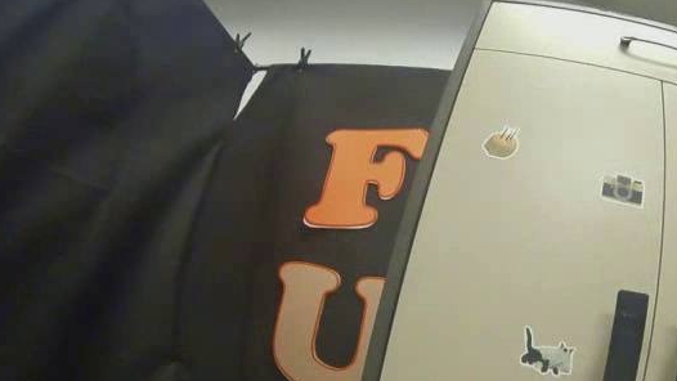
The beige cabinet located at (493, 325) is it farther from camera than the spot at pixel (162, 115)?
No.
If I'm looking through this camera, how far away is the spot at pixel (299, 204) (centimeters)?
106.0 centimeters.
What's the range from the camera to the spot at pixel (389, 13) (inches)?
56.8 inches.
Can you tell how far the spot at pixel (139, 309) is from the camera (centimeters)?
84.0 centimeters.
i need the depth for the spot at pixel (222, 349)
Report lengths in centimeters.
92.4 centimeters.
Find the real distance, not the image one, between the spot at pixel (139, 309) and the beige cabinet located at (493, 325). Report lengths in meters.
0.807 meters.
